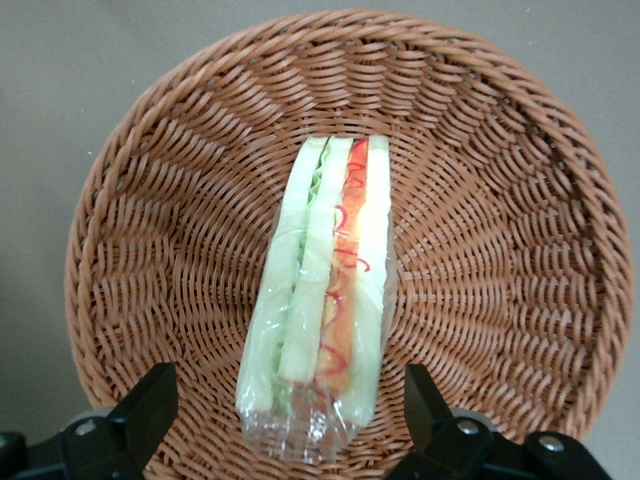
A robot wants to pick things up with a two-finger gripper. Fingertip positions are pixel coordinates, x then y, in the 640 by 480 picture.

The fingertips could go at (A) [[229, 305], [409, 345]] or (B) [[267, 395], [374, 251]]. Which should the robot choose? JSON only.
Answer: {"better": "A", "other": "finger_hits_object"}

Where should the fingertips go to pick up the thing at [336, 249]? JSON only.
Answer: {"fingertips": [[224, 304], [420, 303]]}

